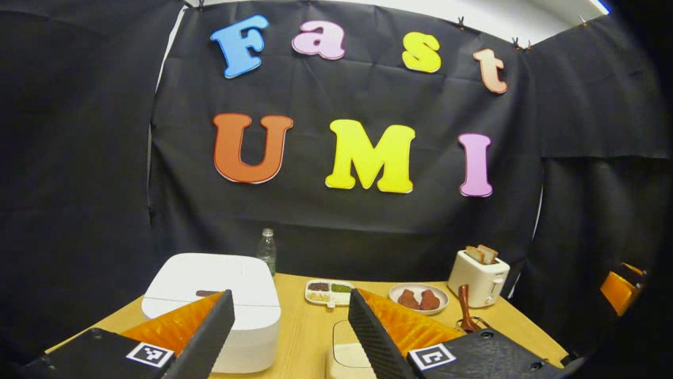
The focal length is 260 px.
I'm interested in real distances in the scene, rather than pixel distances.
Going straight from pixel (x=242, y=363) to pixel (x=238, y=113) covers 0.91 m.
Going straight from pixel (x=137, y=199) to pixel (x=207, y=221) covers 0.30 m.
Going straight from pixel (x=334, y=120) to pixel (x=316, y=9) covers 0.62 m.
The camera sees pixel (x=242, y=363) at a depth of 0.29 m.
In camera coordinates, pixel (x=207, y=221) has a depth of 0.86 m.
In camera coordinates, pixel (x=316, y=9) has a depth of 0.86 m.
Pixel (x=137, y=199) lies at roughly 0.74 m from the camera.
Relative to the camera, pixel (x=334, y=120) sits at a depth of 0.90 m.
